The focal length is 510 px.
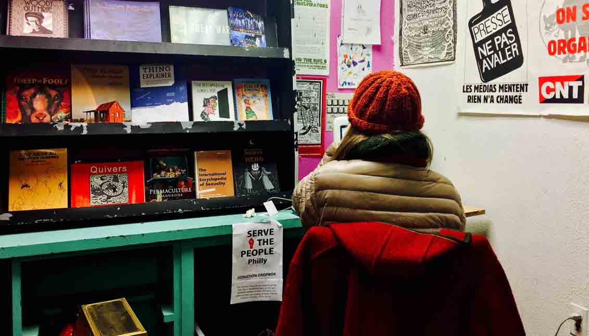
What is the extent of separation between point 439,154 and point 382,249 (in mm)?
1508

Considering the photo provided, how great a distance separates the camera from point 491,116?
2100mm

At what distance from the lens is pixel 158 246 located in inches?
81.8

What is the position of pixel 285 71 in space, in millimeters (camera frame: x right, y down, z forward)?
(-42, -436, 2303)

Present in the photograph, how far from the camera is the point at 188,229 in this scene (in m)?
1.87

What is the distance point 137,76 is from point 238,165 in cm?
57

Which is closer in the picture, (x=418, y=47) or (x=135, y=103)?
(x=135, y=103)

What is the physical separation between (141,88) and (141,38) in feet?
0.68

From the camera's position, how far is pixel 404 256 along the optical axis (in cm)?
104

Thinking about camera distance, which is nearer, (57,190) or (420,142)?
(420,142)

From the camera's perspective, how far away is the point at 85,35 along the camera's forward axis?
6.61 feet

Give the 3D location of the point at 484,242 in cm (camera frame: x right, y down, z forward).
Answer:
(41, 16, 109)

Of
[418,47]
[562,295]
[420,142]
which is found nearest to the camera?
[420,142]

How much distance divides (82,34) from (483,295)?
1.78 m

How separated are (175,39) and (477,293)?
159 centimetres

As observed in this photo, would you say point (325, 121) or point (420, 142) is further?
point (325, 121)

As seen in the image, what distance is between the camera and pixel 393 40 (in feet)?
9.08

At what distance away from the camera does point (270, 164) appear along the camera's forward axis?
235 centimetres

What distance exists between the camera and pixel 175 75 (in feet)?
7.17

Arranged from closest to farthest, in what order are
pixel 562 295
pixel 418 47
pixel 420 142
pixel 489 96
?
pixel 420 142 < pixel 562 295 < pixel 489 96 < pixel 418 47

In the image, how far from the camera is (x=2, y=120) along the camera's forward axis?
191 cm

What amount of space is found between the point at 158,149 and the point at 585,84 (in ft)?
5.29

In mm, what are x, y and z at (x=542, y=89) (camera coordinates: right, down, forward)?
(892, -283, 1840)
